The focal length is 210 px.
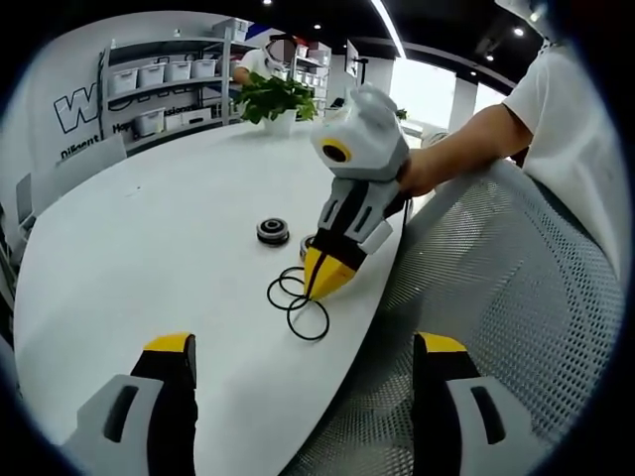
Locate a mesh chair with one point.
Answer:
[476,259]

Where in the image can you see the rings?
(290, 317)

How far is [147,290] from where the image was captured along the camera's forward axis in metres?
0.186

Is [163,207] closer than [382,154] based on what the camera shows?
No

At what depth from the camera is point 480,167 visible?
0.222m

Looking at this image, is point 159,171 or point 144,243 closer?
point 144,243

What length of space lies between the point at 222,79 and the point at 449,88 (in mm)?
5232

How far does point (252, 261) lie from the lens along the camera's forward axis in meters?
0.245

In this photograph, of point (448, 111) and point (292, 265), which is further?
point (448, 111)

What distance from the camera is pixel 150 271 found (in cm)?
20.8

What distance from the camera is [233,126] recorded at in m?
1.123

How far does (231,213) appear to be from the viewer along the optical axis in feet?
1.054

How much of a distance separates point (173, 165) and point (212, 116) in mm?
2273

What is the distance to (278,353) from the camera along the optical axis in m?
0.162

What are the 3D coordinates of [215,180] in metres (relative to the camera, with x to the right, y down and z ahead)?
(-0.220, -0.139, 0.422)

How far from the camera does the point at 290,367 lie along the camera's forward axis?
0.503 ft

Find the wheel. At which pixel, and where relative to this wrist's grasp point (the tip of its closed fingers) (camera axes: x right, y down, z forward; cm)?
(273, 229), offset (-5.5, -7.5, 14.9)

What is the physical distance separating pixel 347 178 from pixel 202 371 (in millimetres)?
231

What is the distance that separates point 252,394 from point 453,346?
5.77 inches

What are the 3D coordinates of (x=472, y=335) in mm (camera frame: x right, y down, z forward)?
(124, 72, 116)
